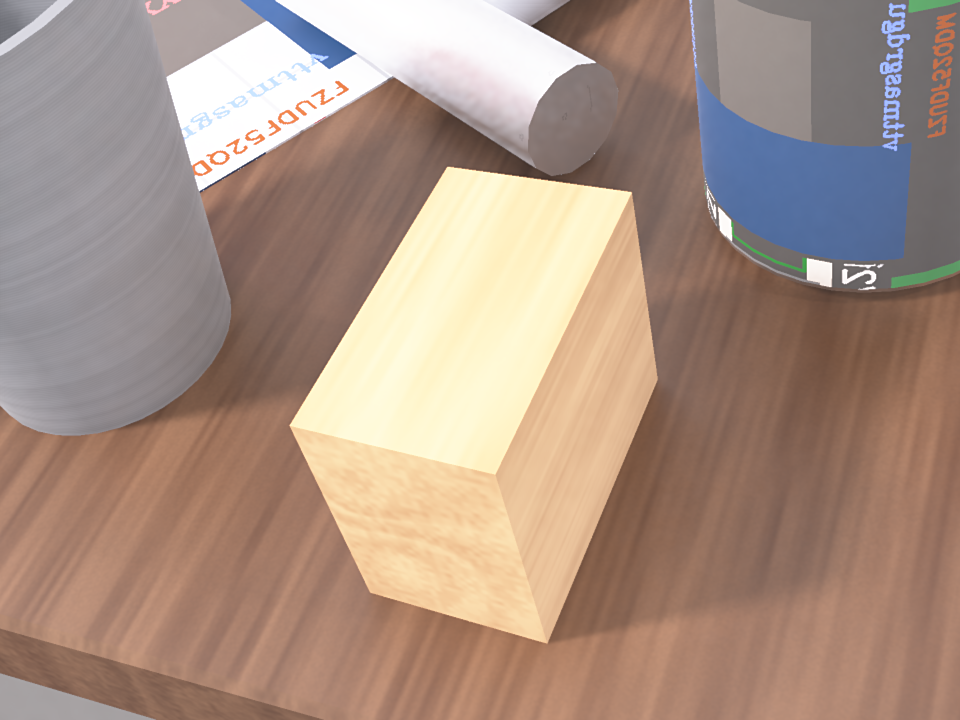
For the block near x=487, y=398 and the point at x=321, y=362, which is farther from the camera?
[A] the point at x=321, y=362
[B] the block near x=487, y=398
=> [A]
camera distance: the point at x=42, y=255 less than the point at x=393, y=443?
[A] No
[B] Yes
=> [A]
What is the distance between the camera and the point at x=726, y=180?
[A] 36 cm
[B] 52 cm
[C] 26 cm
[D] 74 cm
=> [C]
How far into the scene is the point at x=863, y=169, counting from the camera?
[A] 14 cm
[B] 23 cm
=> [B]
